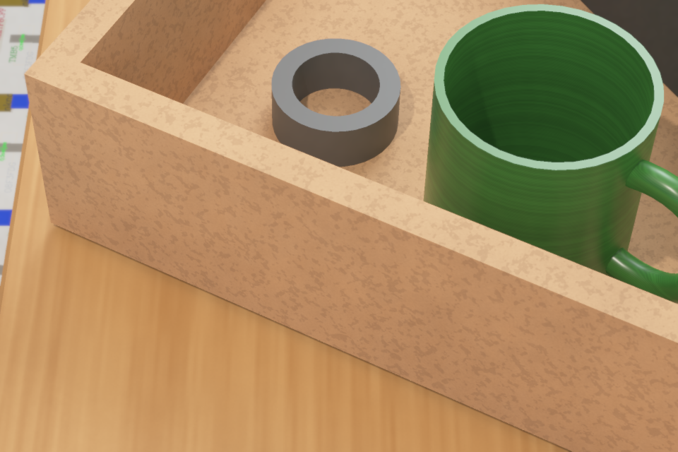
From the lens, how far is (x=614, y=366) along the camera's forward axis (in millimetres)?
498

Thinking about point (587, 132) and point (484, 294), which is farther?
point (587, 132)

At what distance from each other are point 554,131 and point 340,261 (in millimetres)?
110

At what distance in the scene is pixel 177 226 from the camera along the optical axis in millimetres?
559

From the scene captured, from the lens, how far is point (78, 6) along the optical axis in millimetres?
670

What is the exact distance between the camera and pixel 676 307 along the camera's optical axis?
48.4 centimetres

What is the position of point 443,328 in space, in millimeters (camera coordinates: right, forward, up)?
(33, 527, -32)

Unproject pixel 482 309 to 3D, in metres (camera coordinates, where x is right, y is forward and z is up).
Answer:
(0.043, 0.510, -0.025)

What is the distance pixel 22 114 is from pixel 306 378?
131.2 cm

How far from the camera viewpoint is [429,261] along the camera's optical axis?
1.659 ft

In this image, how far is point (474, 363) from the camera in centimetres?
53.2

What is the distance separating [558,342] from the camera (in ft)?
1.651

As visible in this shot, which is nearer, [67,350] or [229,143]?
[229,143]

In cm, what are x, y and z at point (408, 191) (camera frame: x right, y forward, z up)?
(2.5, 60.5, 1.3)

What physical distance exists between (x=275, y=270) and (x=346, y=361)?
4.2 cm

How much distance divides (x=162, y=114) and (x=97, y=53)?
3.9 cm

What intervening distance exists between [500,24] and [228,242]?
11.4cm

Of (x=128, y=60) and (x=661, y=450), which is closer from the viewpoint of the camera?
(x=661, y=450)

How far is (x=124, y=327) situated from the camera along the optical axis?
572 millimetres

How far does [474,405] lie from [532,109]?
109mm

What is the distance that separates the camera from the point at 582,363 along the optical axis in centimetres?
50.5
